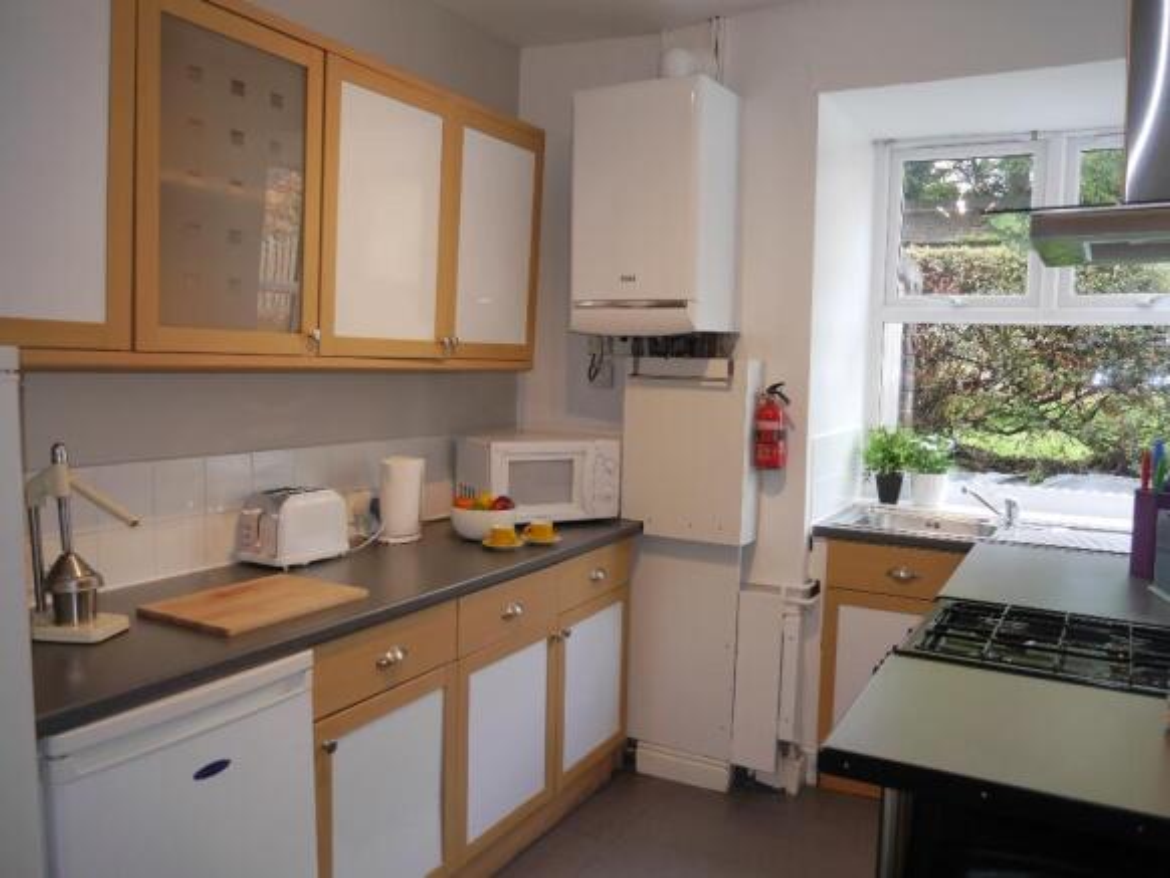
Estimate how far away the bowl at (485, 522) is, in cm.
303.3
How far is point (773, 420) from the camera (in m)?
3.09
